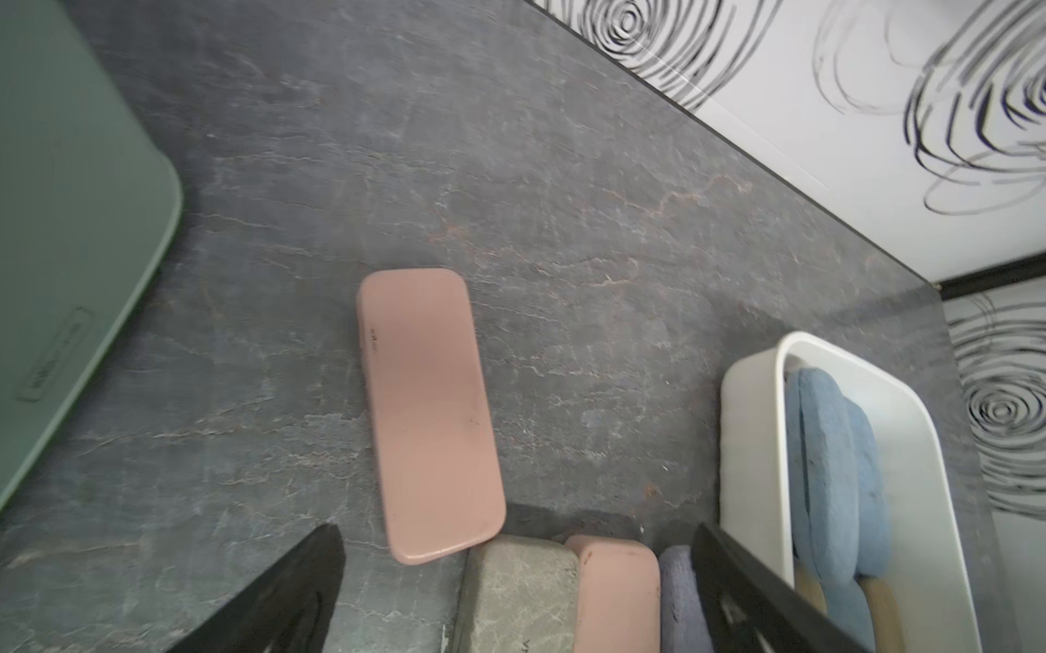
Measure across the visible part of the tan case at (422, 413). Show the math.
True size ≈ 6.8 cm
Endpoints: (371, 421), (487, 404)
Apparent size = √((487 - 371)² + (421 - 404)²) = 117 px
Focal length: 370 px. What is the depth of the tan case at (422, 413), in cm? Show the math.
Distance = focal length × true size / apparent size = 370 × 6.8 / 117 = 21.5 cm
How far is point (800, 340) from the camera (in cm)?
31.9
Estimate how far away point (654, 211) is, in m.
0.396
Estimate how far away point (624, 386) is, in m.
0.321
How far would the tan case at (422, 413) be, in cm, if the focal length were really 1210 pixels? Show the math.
Distance = focal length × true size / apparent size = 1210 × 6.8 / 117 = 70.3 cm
